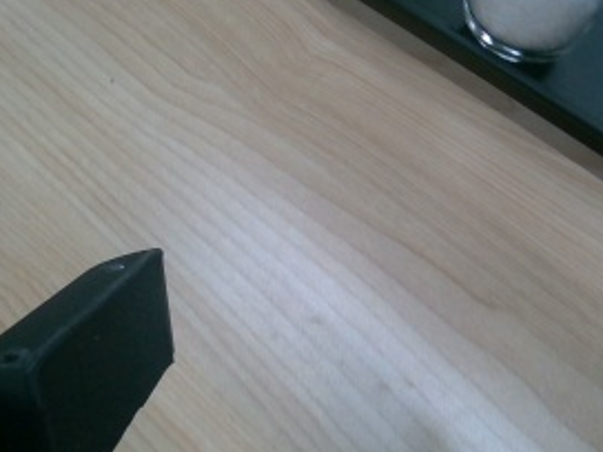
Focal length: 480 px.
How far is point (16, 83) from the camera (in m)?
0.206
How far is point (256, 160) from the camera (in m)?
0.198
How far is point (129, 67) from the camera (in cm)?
21.7
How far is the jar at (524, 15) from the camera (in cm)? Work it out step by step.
Real span: about 5.4 cm
Edges: (466, 15), (595, 15)
Span in the image = 595 - 466 = 129 px
Distance = focal length * real span / span in the image = 480 * 5.4 / 129 = 20.1 cm
